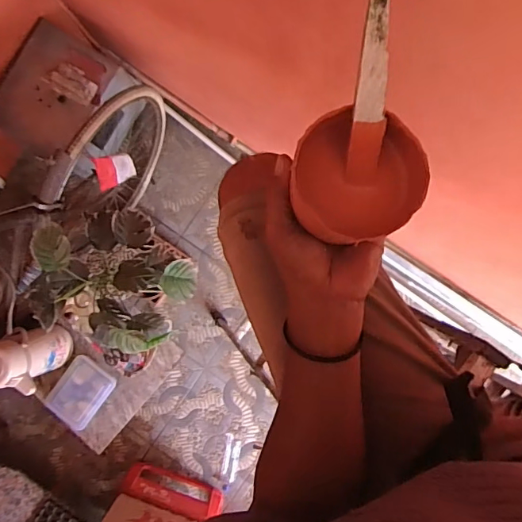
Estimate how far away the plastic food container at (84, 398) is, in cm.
171.6
